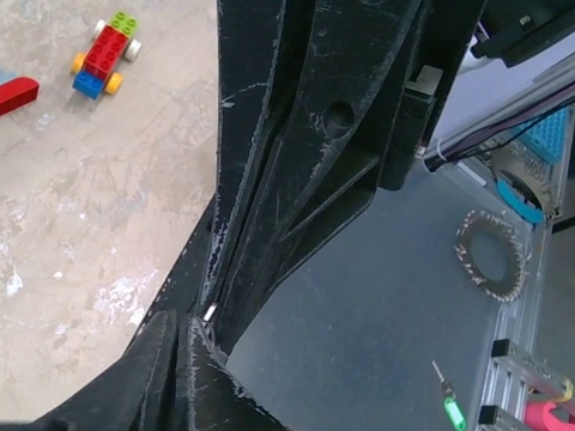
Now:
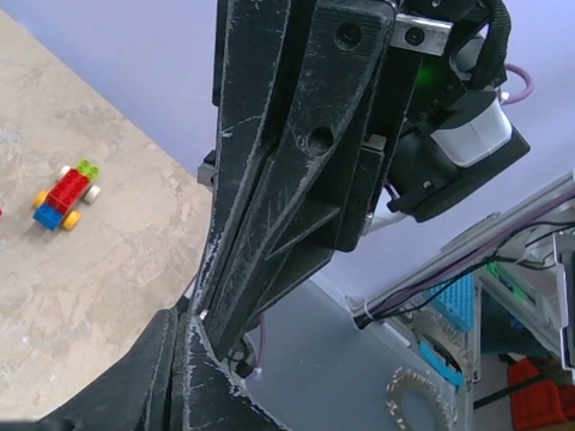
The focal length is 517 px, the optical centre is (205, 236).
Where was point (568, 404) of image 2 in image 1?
out of view
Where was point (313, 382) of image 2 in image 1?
[377, 233]
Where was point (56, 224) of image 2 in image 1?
[98, 91]
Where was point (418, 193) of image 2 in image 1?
[513, 33]
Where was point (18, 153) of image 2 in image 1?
[47, 11]
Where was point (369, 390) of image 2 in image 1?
[437, 236]
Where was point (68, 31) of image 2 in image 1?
out of view
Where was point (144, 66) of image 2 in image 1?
out of view
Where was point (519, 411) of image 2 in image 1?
out of view
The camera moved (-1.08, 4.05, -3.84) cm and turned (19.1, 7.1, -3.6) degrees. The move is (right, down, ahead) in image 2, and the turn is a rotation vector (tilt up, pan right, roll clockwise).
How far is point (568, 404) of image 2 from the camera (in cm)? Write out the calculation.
Same point in image 1: out of view, so can't triangulate
Estimated depth ≈ 250.7 cm
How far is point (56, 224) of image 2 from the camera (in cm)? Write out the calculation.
Same point in image 1: (98, 91)
Lens distortion: small
Corrected for the turn = (98, 91) rotated by (-19.1, -7.1, 3.6) degrees = (38, 257)
Disparity in y = 257 - 224 = 33 px
Pixels from centre = 257 - 236 = 21 px
Depth = (focal length × move down - pixels from centre × move ahead) / disparity = (517 × 4.05 - 21 × (-3.84)) / 33 = (2093.85 - (-80.64)) / 33 = 2174.49 / 33 = 65.9 cm
